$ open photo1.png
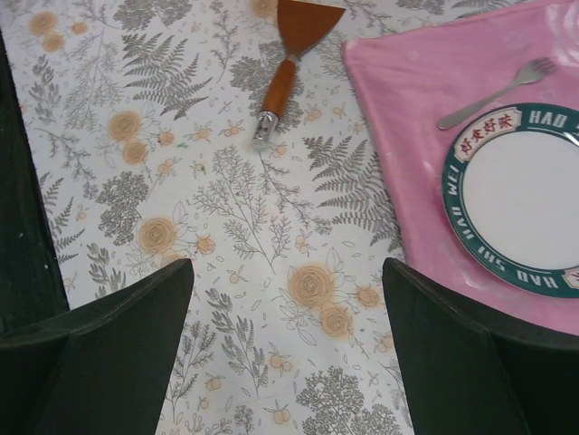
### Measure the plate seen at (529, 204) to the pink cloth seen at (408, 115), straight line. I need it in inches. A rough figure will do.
6 inches

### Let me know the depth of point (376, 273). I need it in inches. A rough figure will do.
14 inches

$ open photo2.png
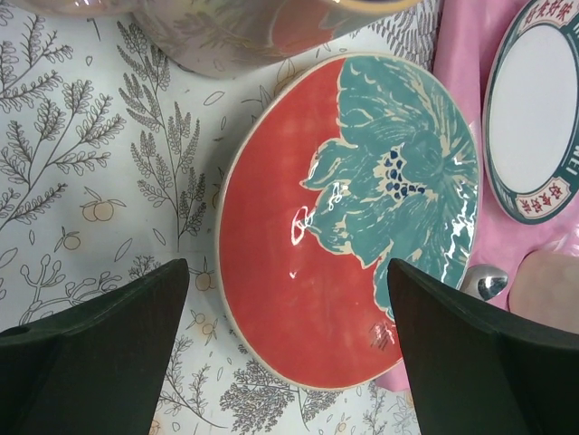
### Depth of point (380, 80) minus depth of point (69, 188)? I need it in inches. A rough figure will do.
2 inches

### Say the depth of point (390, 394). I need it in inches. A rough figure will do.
12 inches

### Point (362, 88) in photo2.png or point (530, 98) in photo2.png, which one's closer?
point (362, 88) in photo2.png

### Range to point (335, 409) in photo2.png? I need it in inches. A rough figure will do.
11 inches

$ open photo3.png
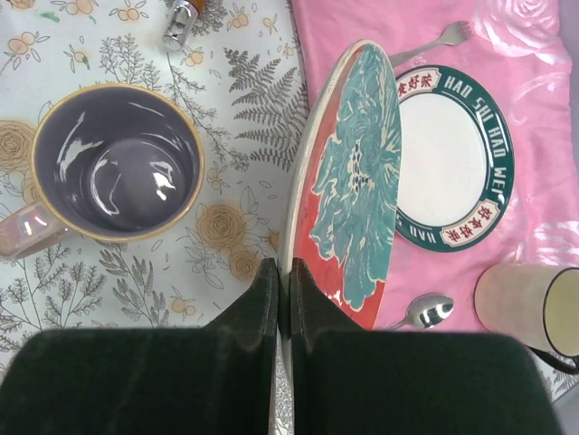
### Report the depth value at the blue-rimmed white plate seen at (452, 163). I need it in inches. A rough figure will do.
16 inches

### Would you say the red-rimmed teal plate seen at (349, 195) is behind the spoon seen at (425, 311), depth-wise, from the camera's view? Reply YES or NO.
NO

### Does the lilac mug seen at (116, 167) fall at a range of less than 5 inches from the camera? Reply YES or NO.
NO

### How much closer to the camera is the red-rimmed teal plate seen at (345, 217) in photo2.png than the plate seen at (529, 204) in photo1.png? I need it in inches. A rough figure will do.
5 inches

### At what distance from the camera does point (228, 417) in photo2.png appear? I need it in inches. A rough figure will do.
9 inches

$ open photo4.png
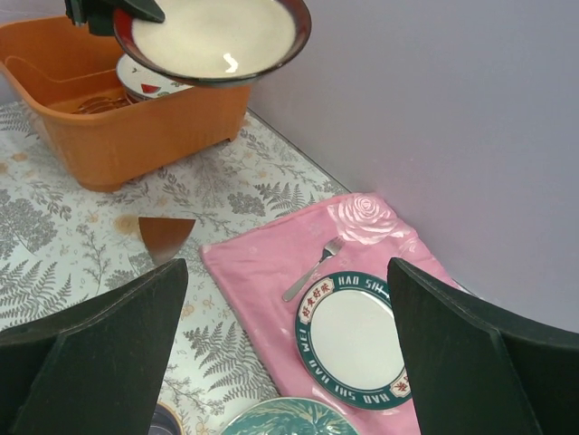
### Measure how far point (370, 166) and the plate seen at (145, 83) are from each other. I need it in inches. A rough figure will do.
17 inches

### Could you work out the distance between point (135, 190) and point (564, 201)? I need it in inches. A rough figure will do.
26 inches

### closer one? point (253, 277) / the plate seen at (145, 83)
point (253, 277)

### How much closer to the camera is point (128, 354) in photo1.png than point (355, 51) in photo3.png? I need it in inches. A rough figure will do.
3 inches

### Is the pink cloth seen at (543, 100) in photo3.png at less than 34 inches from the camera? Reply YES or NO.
YES

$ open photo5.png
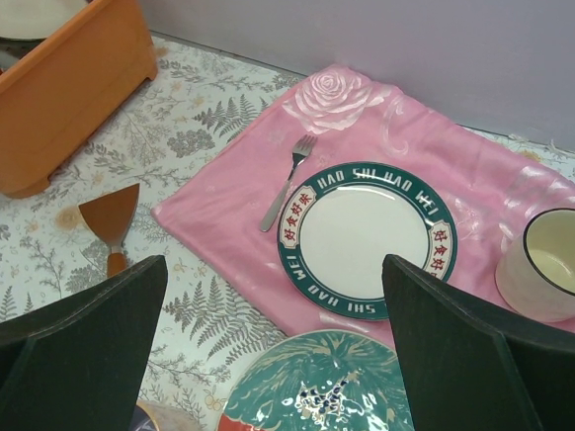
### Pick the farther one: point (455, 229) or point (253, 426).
point (455, 229)

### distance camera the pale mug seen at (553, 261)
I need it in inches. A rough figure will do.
16 inches

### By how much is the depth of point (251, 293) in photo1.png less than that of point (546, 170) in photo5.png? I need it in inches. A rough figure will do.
4 inches

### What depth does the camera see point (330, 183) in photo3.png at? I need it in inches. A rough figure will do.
8 inches

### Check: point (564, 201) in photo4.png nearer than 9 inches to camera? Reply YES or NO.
NO

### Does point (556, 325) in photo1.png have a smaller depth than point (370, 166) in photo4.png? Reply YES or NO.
YES

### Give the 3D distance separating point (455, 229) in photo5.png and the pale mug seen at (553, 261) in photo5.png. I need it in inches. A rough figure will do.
4 inches

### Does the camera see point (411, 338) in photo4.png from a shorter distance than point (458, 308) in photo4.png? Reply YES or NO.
NO

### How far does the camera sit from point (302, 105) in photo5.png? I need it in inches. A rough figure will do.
22 inches

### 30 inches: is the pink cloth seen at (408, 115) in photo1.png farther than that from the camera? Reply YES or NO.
NO

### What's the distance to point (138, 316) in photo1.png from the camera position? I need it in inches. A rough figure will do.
4 inches

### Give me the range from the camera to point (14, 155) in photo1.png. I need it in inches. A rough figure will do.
17 inches

